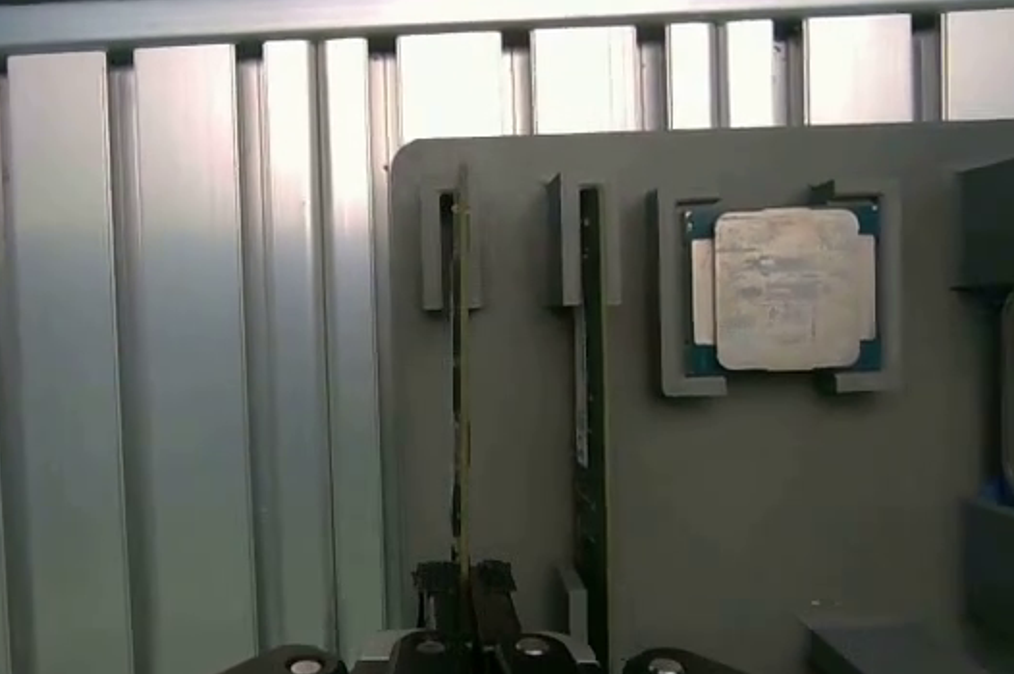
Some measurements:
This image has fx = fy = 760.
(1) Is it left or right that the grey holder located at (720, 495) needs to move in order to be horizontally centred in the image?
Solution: left
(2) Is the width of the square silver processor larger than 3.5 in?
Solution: no
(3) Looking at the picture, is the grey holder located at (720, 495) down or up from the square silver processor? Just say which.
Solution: down
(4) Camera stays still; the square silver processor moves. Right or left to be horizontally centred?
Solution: left
